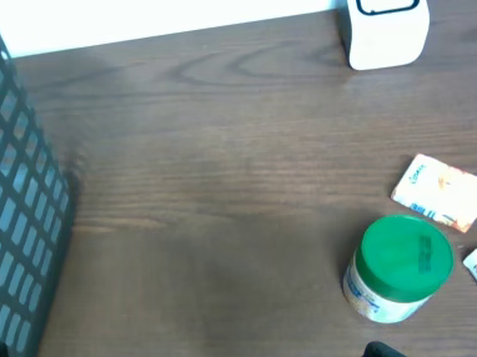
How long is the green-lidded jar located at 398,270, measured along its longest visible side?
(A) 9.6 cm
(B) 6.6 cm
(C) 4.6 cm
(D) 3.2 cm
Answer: (A) 9.6 cm
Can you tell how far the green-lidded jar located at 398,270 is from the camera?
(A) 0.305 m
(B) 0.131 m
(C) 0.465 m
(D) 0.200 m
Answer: (A) 0.305 m
